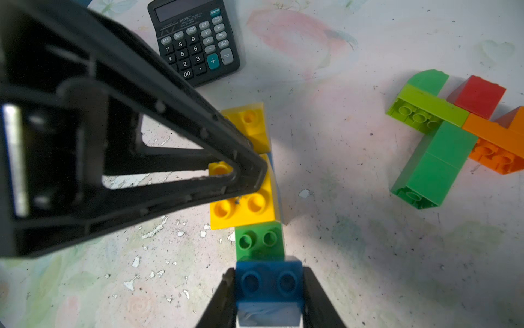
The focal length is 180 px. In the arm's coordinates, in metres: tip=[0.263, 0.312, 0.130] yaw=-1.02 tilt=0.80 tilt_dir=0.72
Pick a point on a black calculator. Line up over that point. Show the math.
Black calculator: at (195, 39)
Going straight down, the gripper lands at: (265, 275)
Error right in the picture ≈ -0.129 m
Error up in the picture ≈ 0.292 m
Picture right, in the arm's axes = (cos(yaw), sin(yaw)) = (cos(-1.02), sin(-1.02)) = (0.523, -0.852)
Picture up, in the arm's axes = (-sin(yaw), cos(yaw)) = (0.852, 0.523)
Move = error right · picture right + error up · picture up = -0.129 · (0.523, -0.852) + 0.292 · (0.852, 0.523) = (0.181, 0.263) m
Target = tip + move = (0.263, 0.312) + (0.181, 0.263) = (0.444, 0.575) m
Distance to move = √(0.181² + 0.263²) = 0.319 m
Already lined up (within 0.02 m)? 0.319 ≥ 0.02, so no
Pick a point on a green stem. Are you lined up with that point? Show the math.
Green stem: at (447, 133)
Going straight down, the gripper lands at: (265, 275)
Error right in the picture ≈ 0.168 m
Error up in the picture ≈ 0.111 m
Picture right, in the arm's axes = (cos(yaw), sin(yaw)) = (cos(-1.02), sin(-1.02)) = (0.523, -0.852)
Picture up, in the arm's axes = (-sin(yaw), cos(yaw)) = (0.852, 0.523)
Move = error right · picture right + error up · picture up = 0.168 · (0.523, -0.852) + 0.111 · (0.852, 0.523) = (0.182, -0.085) m
Target = tip + move = (0.263, 0.312) + (0.182, -0.085) = (0.445, 0.227) m
Distance to move = √(0.182² + (-0.085)²) = 0.201 m
Lined up (within 0.02 m)? 0.201 ≥ 0.02, so no
